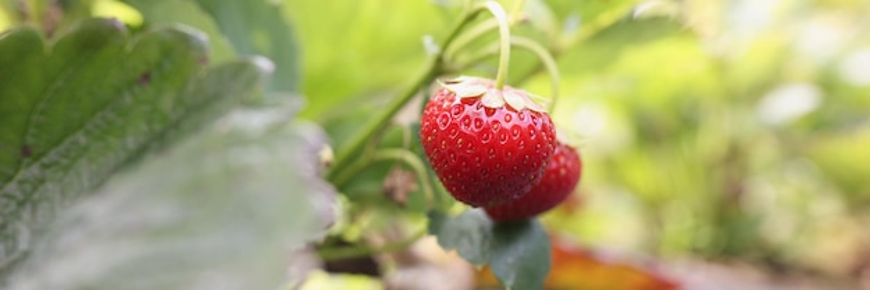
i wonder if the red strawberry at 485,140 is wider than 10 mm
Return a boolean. True
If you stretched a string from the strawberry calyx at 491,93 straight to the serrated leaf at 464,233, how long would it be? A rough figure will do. 44 mm
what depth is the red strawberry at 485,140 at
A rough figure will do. 299 mm
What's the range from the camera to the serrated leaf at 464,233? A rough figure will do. 330 mm
